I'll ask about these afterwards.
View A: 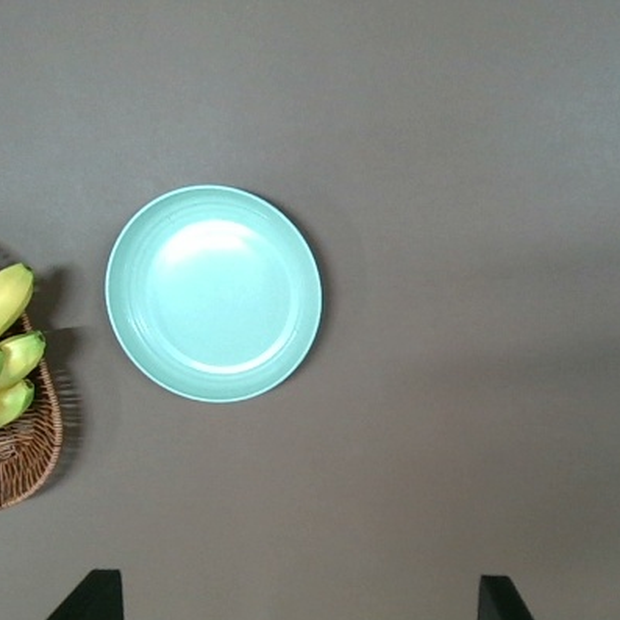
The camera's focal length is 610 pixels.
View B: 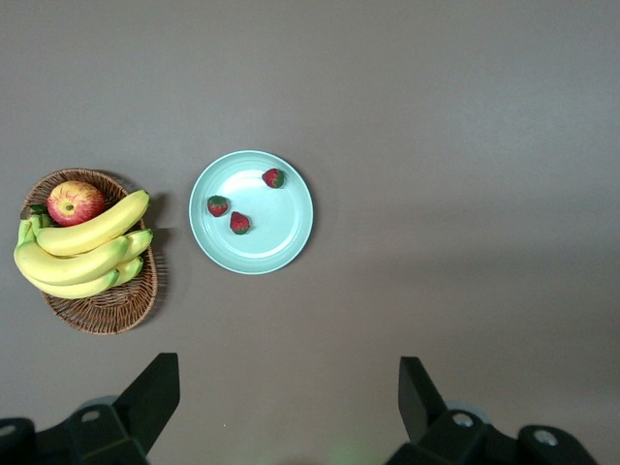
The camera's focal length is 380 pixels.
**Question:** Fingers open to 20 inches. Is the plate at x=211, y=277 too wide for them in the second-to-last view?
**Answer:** No

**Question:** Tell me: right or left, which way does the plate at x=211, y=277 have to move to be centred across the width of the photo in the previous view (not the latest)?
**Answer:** Right

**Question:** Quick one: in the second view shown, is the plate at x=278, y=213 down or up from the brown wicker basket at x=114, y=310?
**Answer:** Up

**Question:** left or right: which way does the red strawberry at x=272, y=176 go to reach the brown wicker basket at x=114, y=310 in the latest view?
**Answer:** Left

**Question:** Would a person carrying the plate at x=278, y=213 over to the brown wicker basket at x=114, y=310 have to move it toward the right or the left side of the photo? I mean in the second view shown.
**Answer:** Left

